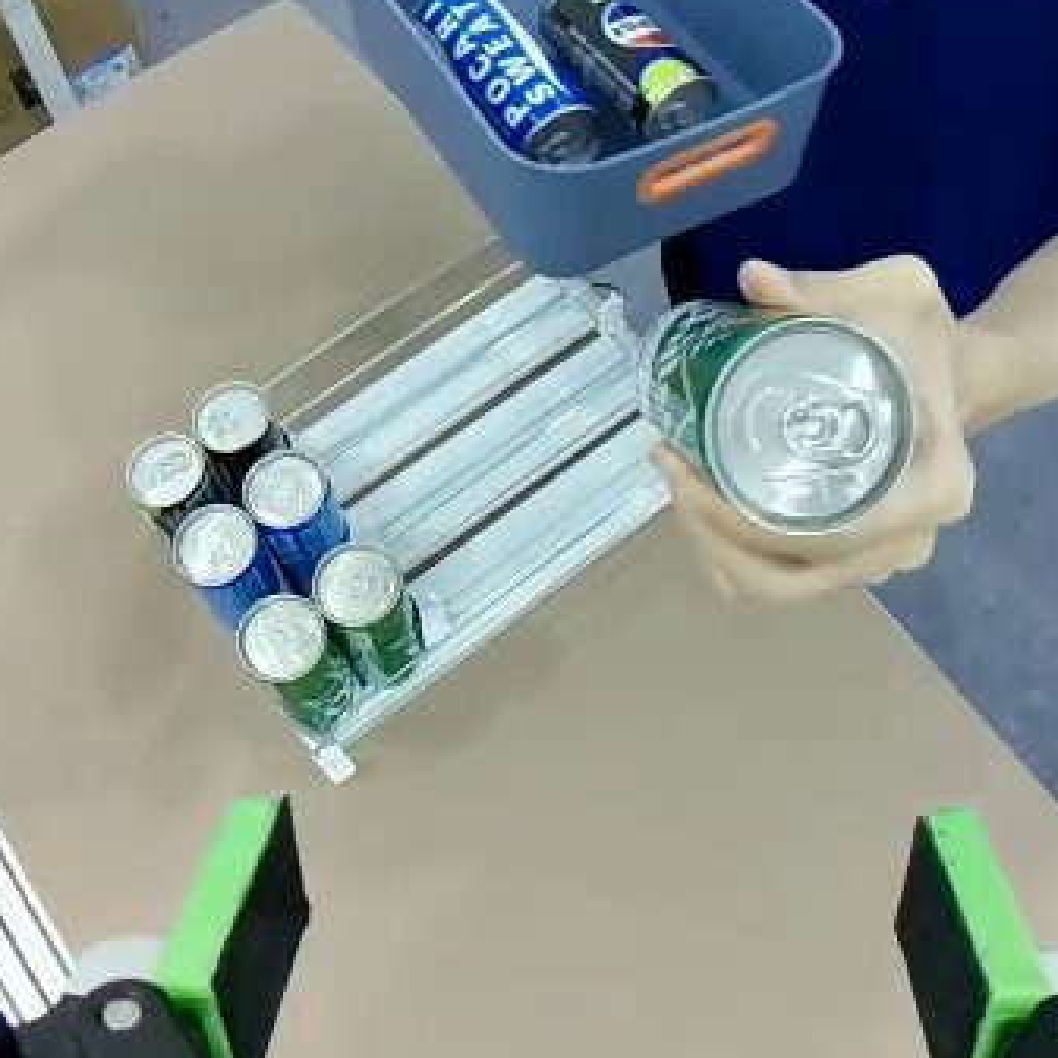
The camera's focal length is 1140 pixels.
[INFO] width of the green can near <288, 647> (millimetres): 45
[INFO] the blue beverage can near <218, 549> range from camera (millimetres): 643
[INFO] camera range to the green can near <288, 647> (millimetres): 622
